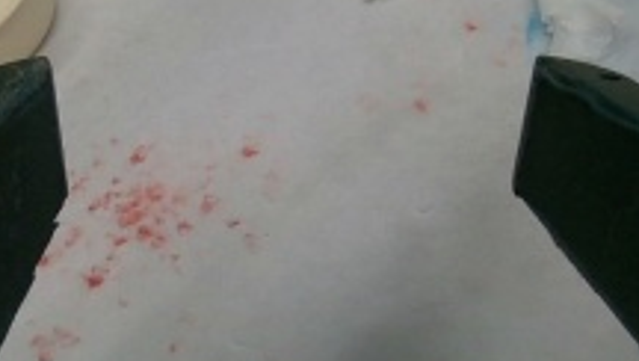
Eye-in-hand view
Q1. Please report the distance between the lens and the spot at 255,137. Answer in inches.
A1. 6.8 in.

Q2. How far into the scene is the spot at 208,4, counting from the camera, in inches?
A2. 8.1 in.

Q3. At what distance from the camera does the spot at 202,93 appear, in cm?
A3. 18.5 cm.

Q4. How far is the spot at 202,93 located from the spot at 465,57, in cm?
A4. 7.4 cm.

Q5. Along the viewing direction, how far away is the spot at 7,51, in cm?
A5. 19.8 cm.

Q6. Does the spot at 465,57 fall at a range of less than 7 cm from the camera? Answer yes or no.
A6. No.

